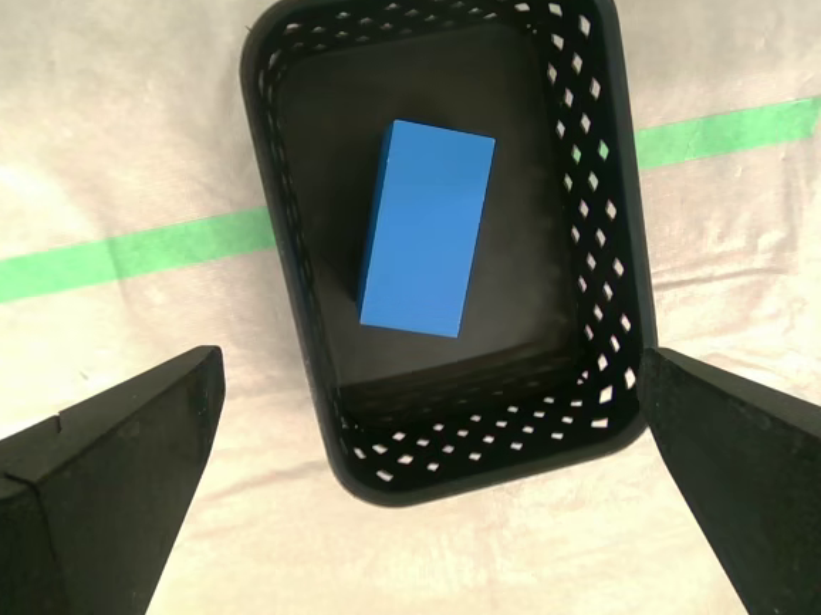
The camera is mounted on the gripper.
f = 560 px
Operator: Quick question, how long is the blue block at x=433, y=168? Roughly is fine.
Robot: About 8cm
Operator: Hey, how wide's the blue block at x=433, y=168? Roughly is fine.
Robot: About 4cm
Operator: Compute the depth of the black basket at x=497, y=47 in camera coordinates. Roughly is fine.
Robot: About 25cm
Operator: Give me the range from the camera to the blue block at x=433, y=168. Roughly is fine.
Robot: About 21cm
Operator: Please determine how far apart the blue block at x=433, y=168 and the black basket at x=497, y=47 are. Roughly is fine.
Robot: About 8cm
